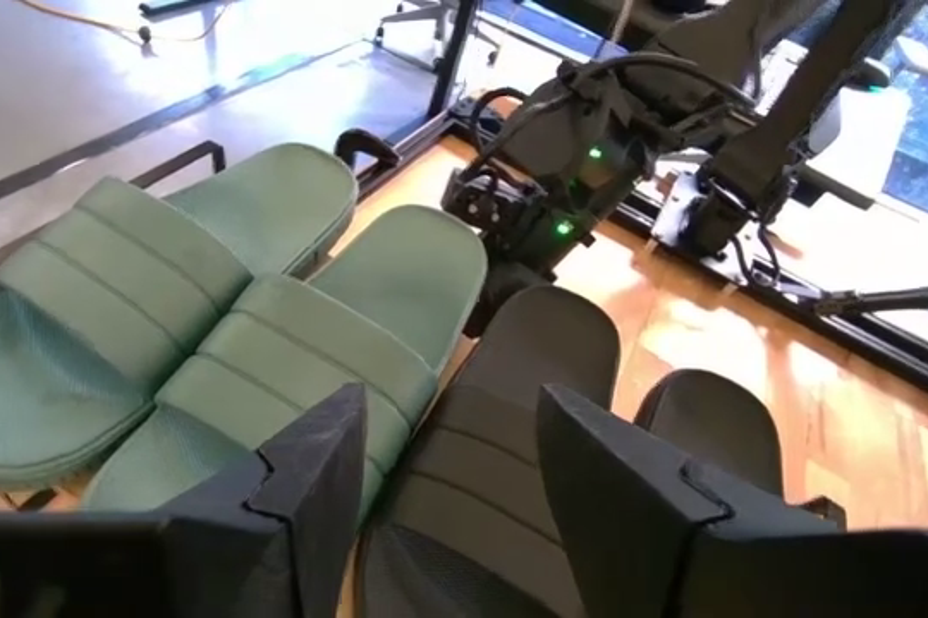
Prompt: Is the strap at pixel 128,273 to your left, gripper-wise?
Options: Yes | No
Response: Yes

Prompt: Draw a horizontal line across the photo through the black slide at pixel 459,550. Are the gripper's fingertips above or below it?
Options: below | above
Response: above

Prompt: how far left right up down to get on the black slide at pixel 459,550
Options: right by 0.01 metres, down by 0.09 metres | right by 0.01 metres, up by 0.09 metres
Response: right by 0.01 metres, down by 0.09 metres

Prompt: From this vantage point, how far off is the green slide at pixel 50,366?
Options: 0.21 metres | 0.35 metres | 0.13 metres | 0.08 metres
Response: 0.21 metres

